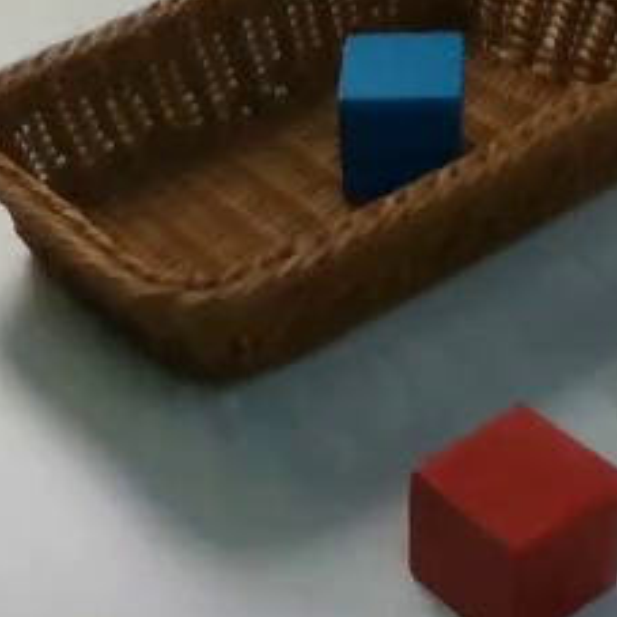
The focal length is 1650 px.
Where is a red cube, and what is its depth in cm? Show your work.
Position in the image: (515, 509)
Edge pixels: (434, 457), (601, 592)
Size in pixels = √((601 - 434)² + (592 - 457)²) = 215 px
True size ≈ 7.1 cm
Depth = focal length · true size / size in pixels = 1650 · 7.1 / 215 = 54.5 cm
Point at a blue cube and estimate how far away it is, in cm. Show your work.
Position in the image: (400, 88)
Edge pixels: (341, 118), (460, 118)
Size in pixels = 460 - 341 = 119 px
True size ≈ 4.8 cm
Depth = focal length · true size / size in pixels = 1650 · 4.8 / 119 = 66.6 cm
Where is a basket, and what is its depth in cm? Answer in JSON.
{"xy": [159, 150], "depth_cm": 74.7}
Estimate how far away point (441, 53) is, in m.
0.69
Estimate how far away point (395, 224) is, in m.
0.60
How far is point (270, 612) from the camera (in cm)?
55.4
